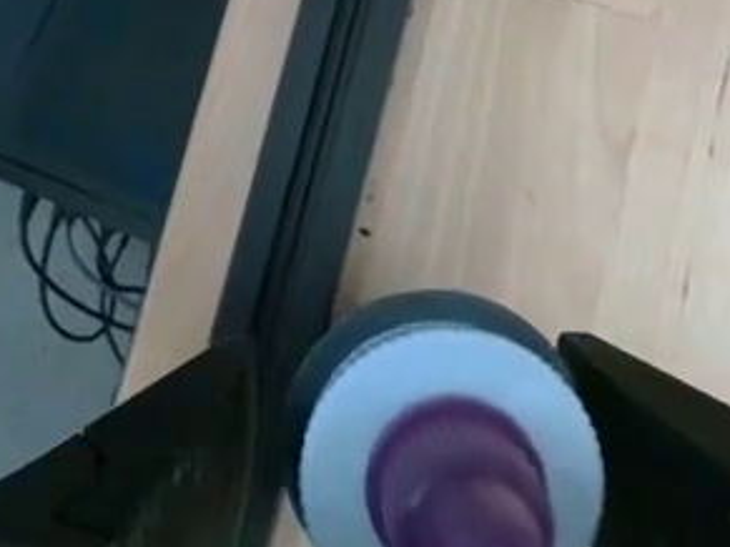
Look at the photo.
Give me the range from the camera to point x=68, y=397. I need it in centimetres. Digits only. 100.6
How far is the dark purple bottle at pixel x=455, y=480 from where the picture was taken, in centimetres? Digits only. 6.4
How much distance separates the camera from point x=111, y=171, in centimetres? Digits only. 55.3
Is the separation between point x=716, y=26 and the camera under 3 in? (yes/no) no
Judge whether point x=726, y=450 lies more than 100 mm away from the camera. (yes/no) no
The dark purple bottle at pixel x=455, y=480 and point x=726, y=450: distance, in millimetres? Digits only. 26
